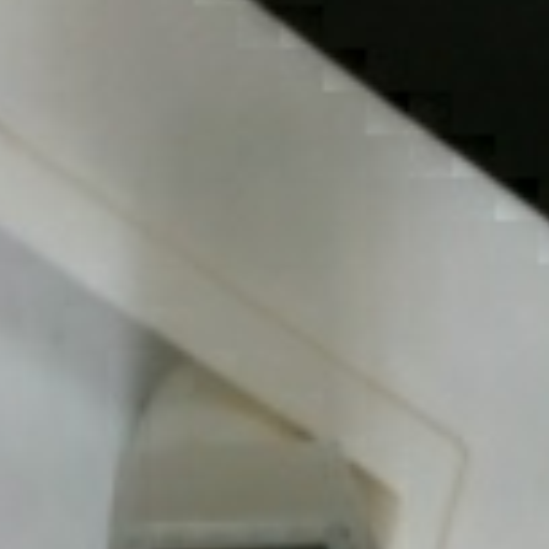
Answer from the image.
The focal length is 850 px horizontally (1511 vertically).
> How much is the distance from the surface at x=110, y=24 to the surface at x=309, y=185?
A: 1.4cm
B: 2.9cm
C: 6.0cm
B
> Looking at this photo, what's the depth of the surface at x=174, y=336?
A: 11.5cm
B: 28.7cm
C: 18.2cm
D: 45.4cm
A
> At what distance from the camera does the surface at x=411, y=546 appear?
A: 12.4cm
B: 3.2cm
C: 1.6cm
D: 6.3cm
A
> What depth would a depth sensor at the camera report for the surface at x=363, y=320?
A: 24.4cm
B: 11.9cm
B
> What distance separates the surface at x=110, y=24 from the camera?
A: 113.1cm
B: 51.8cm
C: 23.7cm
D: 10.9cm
D
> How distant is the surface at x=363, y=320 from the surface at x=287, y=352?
1.1cm
